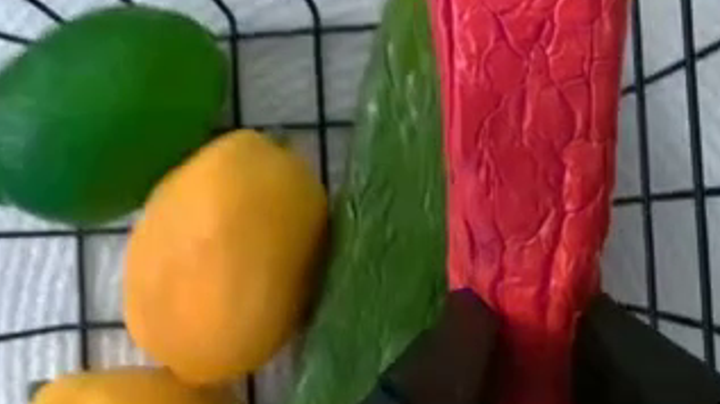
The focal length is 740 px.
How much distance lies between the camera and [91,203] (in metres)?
0.207

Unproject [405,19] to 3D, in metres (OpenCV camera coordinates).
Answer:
(0.012, -0.046, 0.187)

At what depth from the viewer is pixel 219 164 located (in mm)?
188

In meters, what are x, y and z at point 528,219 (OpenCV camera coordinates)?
(0.022, 0.002, 0.094)

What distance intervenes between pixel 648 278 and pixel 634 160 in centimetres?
3.5

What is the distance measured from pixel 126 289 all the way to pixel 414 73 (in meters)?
0.090

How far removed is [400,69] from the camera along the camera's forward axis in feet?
0.611

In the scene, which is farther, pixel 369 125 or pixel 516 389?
pixel 369 125

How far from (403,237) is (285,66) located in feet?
0.249

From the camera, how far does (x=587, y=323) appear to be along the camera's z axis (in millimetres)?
91

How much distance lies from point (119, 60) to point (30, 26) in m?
0.067

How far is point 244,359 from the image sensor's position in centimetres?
18.9

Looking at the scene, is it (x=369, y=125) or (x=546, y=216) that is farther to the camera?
(x=369, y=125)

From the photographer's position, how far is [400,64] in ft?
0.612

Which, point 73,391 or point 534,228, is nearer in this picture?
point 534,228

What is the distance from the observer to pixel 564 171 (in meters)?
0.093

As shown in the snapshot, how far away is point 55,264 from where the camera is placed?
243 mm

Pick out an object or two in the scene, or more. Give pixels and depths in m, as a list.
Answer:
- red chilli (525, 80): 0.092 m
